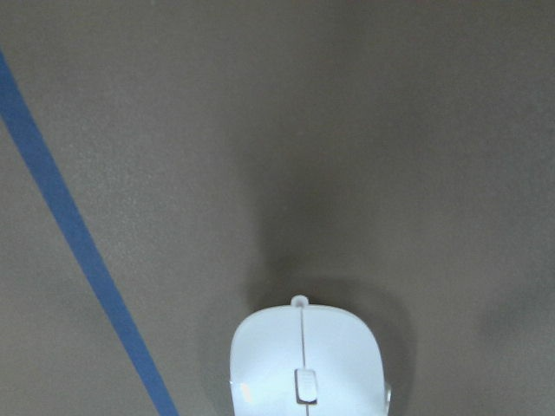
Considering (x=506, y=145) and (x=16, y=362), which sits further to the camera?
(x=16, y=362)

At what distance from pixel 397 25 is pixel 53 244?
137 millimetres

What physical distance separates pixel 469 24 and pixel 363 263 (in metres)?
0.080

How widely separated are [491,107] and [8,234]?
0.167 metres

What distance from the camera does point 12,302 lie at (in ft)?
0.547

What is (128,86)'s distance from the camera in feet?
0.382

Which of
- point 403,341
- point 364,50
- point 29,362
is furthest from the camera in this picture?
point 29,362

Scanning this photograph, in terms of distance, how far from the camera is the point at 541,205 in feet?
0.415

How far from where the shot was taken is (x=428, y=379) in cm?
17.2

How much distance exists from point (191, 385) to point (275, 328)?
71mm

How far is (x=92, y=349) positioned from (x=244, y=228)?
0.318 ft

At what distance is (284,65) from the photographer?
0.111 metres

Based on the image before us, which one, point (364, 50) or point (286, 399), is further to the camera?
point (286, 399)

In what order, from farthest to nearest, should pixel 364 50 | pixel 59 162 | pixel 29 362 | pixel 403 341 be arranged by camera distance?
1. pixel 29 362
2. pixel 403 341
3. pixel 59 162
4. pixel 364 50

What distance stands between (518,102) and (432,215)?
41 millimetres

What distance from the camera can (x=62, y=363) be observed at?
184mm

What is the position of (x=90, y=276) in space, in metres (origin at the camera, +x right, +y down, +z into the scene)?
(-0.072, 0.026, 0.155)

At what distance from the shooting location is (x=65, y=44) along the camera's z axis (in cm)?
11.2

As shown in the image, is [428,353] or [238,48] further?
[428,353]

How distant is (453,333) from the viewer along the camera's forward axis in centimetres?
15.7

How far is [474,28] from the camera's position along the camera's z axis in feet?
0.336

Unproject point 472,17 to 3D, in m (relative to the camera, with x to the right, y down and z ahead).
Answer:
(0.049, -0.049, 0.101)

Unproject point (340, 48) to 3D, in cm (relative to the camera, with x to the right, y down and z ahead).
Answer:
(1.7, -4.3, 10.7)
